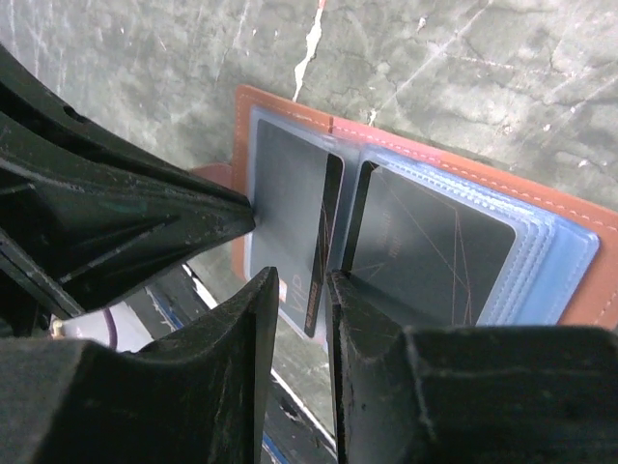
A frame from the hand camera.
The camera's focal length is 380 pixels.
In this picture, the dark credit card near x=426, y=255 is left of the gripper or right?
right
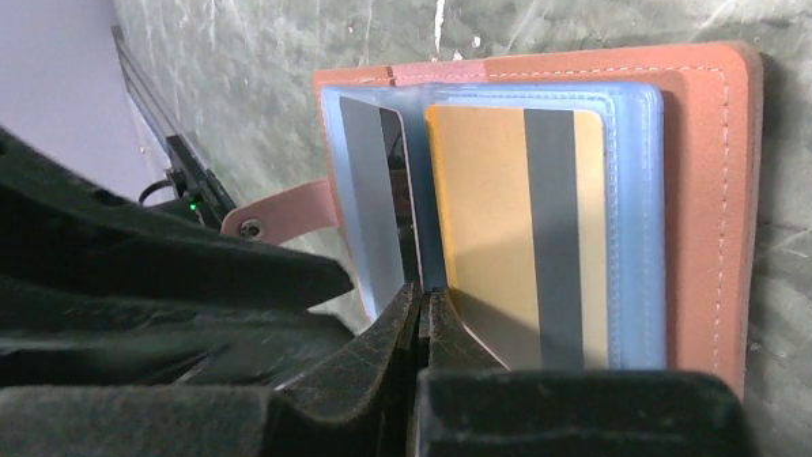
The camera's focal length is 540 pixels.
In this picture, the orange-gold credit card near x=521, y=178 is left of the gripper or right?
right
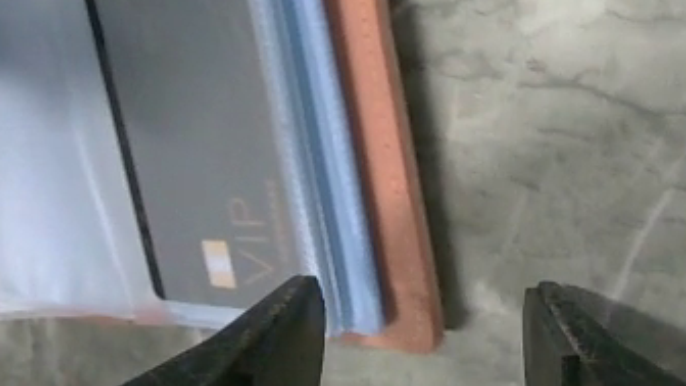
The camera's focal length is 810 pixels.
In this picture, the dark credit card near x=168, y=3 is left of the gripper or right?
left
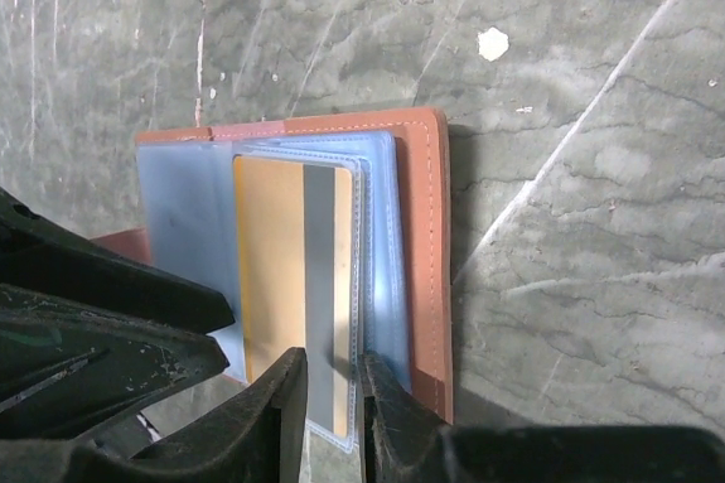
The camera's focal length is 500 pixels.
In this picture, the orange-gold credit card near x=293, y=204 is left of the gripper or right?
left
